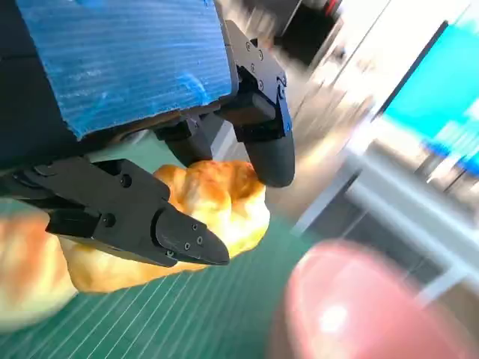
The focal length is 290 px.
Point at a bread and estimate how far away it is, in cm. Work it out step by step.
Pixel: (37, 287)
Edge pixels: (38, 215), (38, 321)
Size in the image = 321 - 215 = 106 px
Actual size ≈ 7.1 cm
Distance from the camera = focal length × actual size / size in the image = 290 × 7.1 / 106 = 19.4 cm
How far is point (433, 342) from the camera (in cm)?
26.2
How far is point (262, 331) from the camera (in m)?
0.287
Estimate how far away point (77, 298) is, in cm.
22.3
